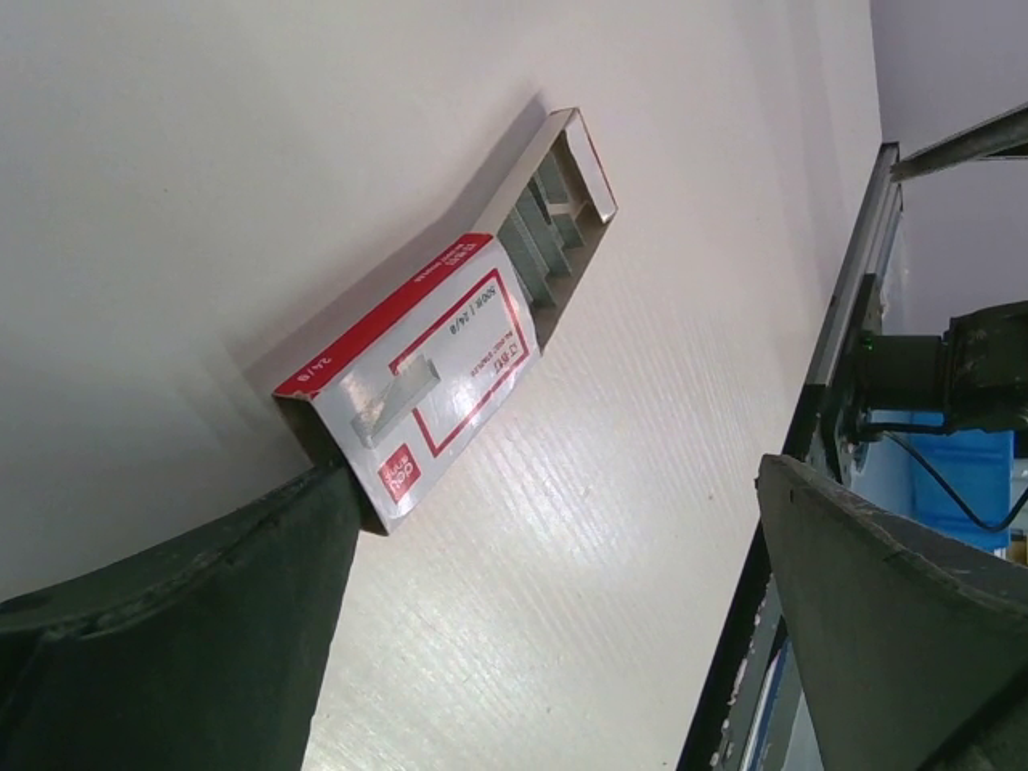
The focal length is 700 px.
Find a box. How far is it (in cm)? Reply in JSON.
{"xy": [389, 400], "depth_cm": 14.8}
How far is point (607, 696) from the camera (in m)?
0.260
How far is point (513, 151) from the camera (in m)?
0.200
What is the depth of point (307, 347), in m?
0.145
